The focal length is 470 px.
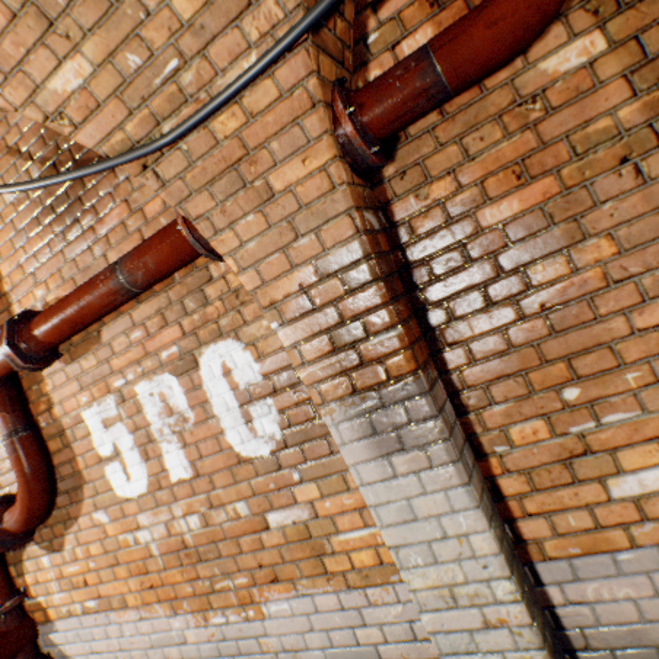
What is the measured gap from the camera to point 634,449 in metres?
1.74

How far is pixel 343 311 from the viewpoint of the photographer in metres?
1.83

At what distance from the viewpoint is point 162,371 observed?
2603 mm

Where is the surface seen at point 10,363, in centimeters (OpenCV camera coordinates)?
(-191, 19, 275)

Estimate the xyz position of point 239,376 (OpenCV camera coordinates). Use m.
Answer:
(-0.46, 0.23, 2.39)

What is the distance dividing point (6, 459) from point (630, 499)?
12.5 feet

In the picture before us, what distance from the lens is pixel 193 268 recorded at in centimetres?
238

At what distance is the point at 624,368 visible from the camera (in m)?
1.70

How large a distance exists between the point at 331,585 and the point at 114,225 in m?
2.21

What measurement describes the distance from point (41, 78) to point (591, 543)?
2.73 metres

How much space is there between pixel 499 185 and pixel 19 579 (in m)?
4.25

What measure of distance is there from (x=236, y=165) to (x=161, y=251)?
68cm

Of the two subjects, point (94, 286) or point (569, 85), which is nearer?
point (569, 85)

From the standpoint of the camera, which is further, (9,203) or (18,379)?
(18,379)

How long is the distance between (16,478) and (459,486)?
9.35 ft

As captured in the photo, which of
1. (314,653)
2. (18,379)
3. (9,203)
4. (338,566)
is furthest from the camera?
(18,379)

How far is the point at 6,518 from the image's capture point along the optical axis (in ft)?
10.5

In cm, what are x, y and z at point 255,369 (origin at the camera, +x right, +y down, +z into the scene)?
(-37, 19, 234)

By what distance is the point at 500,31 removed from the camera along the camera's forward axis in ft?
4.76

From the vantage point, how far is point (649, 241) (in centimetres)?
158

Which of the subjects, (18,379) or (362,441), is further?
(18,379)

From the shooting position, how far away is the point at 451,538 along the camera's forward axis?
6.21 feet

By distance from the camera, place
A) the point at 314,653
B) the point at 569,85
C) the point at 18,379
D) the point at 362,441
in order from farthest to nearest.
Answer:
the point at 18,379, the point at 314,653, the point at 362,441, the point at 569,85
